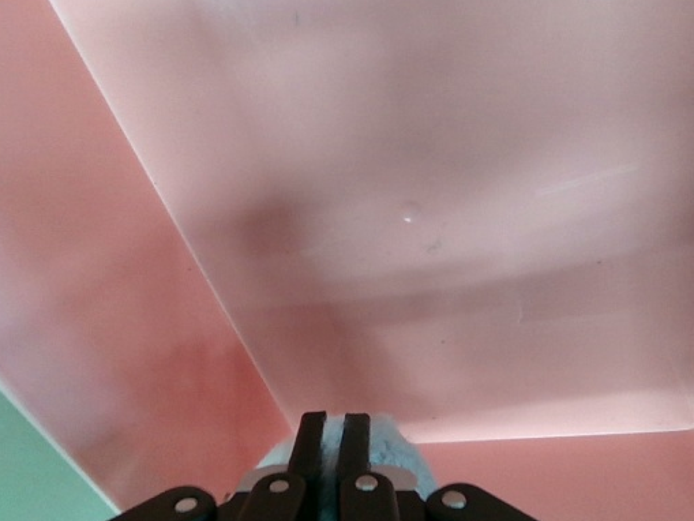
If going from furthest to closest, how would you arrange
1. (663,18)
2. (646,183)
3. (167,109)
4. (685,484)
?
1. (685,484)
2. (167,109)
3. (646,183)
4. (663,18)

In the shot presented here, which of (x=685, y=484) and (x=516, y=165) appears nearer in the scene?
(x=516, y=165)

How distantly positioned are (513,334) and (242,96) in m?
0.158

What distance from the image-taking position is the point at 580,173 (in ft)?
0.626

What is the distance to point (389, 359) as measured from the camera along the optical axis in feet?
0.881

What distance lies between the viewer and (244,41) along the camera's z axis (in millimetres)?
190

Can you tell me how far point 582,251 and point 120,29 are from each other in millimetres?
199

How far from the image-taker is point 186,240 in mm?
253

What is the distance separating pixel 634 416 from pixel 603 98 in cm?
16.5

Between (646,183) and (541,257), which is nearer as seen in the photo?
(646,183)

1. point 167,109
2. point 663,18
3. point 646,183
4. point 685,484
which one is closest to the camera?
point 663,18

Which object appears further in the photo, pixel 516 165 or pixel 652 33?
pixel 516 165

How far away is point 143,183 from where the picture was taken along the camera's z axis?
0.234 m

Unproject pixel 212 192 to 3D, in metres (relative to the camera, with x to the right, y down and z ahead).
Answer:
(-0.059, -0.030, 0.233)

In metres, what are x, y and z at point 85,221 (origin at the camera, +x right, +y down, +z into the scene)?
(-0.101, -0.015, 0.207)

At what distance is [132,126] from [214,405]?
13.6cm

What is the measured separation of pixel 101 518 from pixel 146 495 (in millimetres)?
18

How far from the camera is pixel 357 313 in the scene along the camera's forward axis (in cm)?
25.5

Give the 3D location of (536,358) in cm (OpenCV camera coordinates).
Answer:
(9.0, 4.6, 24.7)

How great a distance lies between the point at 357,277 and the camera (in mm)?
242

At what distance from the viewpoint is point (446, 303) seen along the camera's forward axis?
24.0 centimetres

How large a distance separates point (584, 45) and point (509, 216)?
0.068 m

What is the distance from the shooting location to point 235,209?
0.235 m
